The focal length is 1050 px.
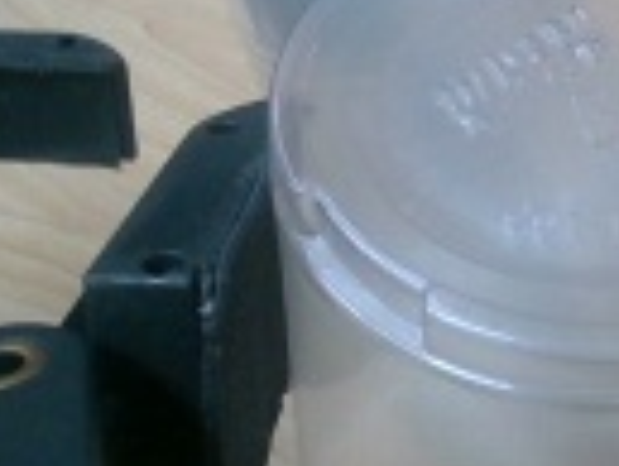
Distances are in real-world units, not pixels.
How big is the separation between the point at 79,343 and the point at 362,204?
22 millimetres

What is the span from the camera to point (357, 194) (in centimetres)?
7.9

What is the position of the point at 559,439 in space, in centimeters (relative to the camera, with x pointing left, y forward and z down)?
(-1.8, 7.5, 1.5)

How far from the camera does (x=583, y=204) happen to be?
77 millimetres

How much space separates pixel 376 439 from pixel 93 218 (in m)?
0.304

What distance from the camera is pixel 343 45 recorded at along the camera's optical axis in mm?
88

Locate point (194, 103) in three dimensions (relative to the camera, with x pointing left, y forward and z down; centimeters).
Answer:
(4.2, 40.3, -5.0)

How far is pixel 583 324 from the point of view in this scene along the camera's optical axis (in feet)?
0.231

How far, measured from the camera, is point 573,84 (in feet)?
0.275

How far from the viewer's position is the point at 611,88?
8.3 centimetres

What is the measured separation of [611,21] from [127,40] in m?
0.386

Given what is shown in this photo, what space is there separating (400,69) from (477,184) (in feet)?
0.044

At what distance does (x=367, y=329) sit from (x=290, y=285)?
10 mm

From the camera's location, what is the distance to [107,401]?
0.076 meters

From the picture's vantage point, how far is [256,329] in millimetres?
83

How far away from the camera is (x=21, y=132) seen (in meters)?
0.196

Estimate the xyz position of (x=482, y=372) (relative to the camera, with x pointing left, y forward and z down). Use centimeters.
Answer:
(-1.2, 7.3, 1.0)
